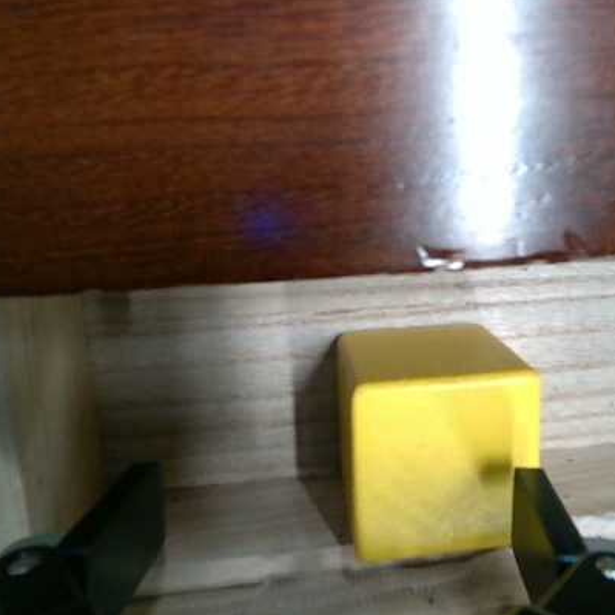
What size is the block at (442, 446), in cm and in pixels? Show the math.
True span ~ 6.5 cm
Edge pixels: (436, 327), (448, 552)
Apparent span = sqrt((448 - 436)**2 + (552 - 327)**2) = 225 px
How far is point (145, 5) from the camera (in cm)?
9.3
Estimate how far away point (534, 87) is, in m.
0.103
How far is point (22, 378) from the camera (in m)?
0.138
